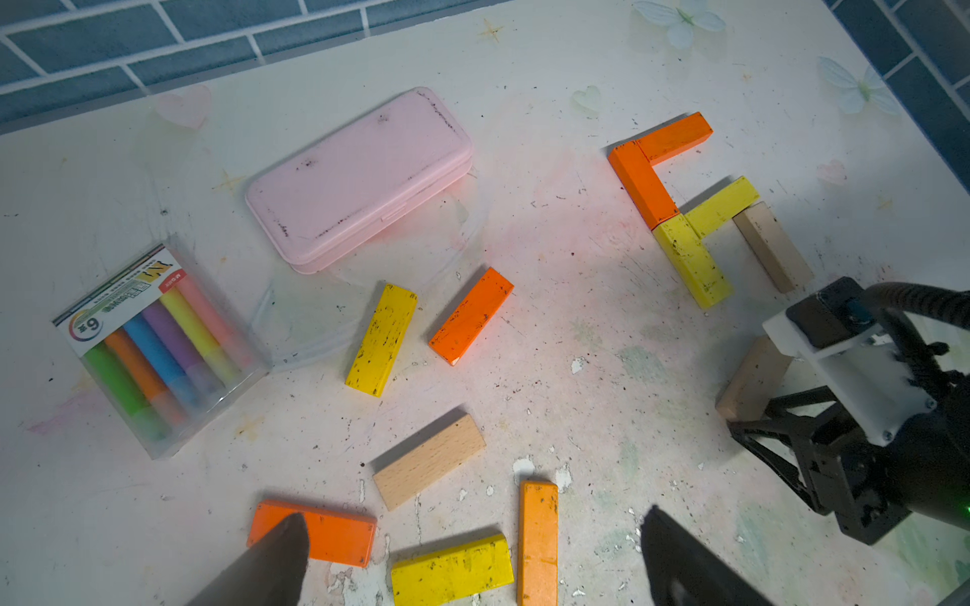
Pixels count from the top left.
The tan bar is located 41.0 cm from the end effector's fingertips.
